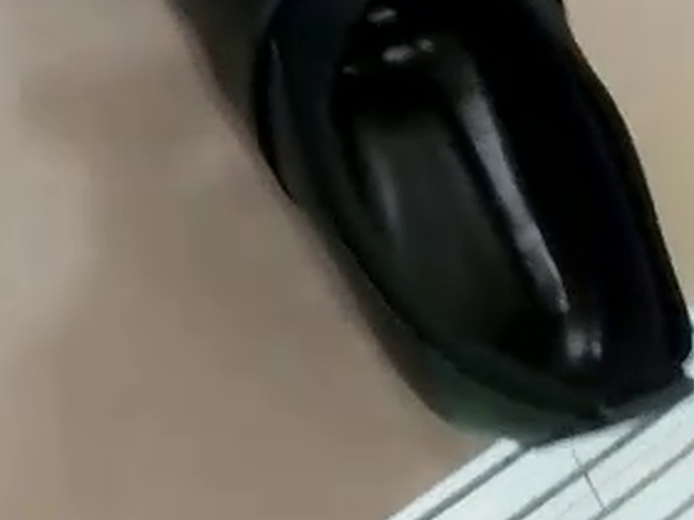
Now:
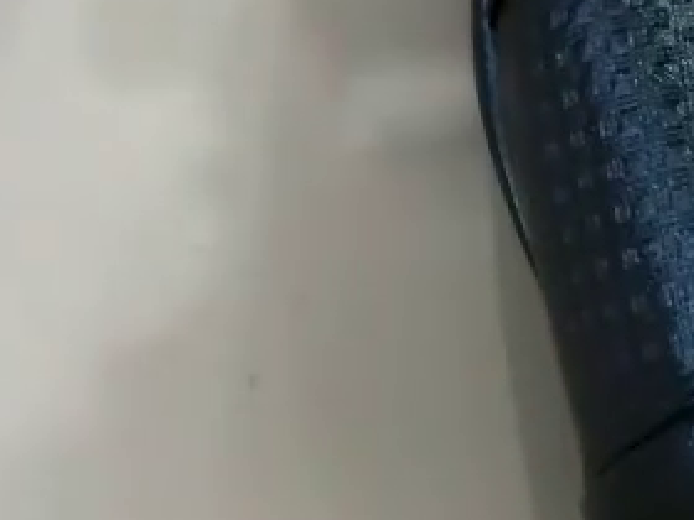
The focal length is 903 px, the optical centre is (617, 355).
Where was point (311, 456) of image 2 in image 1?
[89, 184]
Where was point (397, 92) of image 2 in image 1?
out of view
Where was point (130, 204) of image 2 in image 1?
out of view
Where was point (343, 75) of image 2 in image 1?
out of view
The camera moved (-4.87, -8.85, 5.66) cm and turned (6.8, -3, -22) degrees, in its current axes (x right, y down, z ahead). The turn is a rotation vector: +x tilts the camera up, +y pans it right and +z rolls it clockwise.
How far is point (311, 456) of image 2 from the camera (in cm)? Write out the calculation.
Match in image 1: (89, 184)
Lens distortion: too large to triangulate
Depth by eye ≈ 17.0 cm
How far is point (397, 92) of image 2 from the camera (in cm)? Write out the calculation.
Match in image 1: out of view, so can't triangulate
Depth by eye ≈ 15.7 cm
